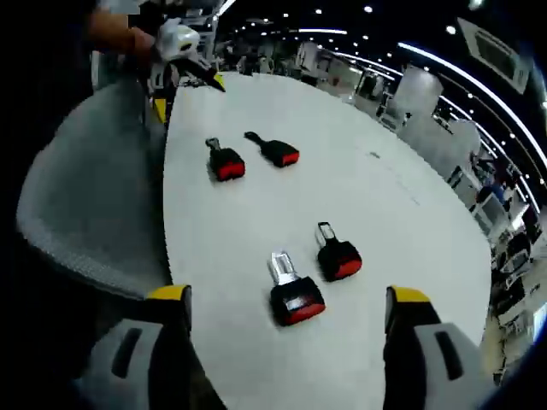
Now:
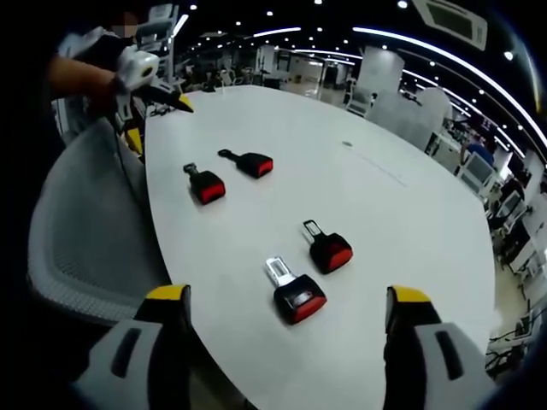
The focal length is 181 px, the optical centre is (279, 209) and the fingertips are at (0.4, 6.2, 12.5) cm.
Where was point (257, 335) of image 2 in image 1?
[247, 331]
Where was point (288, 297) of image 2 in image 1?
[286, 298]
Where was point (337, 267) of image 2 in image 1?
[343, 277]
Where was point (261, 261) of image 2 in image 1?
[266, 254]
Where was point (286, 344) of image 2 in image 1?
[275, 347]
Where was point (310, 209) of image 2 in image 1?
[326, 209]
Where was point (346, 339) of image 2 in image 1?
[342, 349]
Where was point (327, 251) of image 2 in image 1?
[337, 258]
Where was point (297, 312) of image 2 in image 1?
[293, 314]
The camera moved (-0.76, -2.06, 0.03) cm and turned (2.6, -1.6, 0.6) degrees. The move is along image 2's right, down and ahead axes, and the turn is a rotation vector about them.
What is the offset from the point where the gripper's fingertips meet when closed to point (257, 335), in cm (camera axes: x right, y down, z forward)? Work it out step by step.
In image 1: (247, 331)
Lens distortion: too large to triangulate
Depth ≈ 16.7 cm
Right of the camera ≈ -2.4 cm
Down from the camera ≈ 14.2 cm
From the fingertips = (right, down, depth) - fingertips = (-2.4, 14.2, 16.7) - (0.4, 6.2, 12.5) = (-2.8, 8.0, 4.2) cm
Is that point where the fingertips would close? no
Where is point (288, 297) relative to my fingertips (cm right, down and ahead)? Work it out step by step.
In image 1: (286, 298)
Lens distortion: too large to triangulate
Depth ≈ 18.4 cm
Right of the camera ≈ 1.0 cm
Down from the camera ≈ 9.9 cm
From the fingertips = (right, down, depth) - fingertips = (1.0, 9.9, 18.4) - (0.4, 6.2, 12.5) = (0.6, 3.7, 5.9) cm
Is that point where the fingertips would close? no
